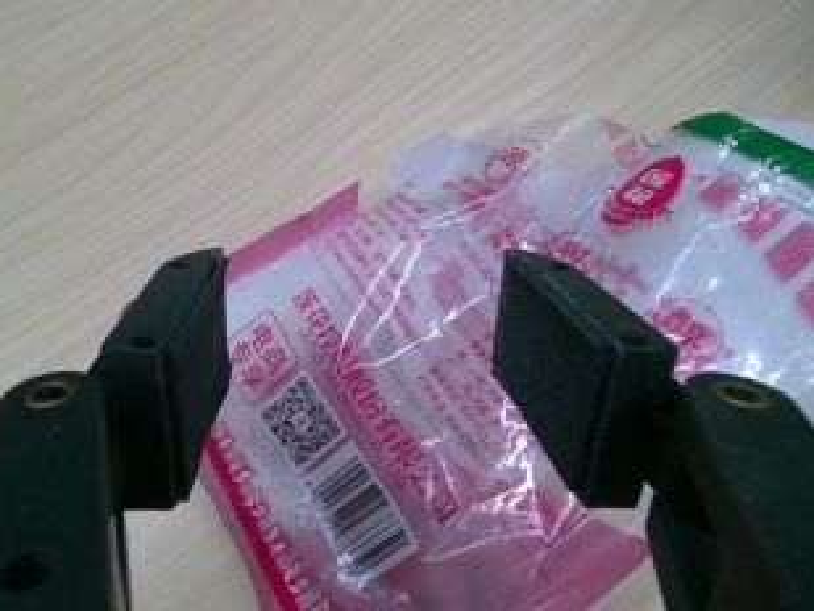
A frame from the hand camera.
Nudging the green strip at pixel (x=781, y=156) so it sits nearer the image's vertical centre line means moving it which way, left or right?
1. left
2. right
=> 1
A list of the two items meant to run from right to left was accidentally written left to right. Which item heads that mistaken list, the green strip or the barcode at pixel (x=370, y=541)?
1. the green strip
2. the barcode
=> 2
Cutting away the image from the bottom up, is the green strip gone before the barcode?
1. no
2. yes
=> 1
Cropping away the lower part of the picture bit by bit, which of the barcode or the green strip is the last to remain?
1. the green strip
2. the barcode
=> 1
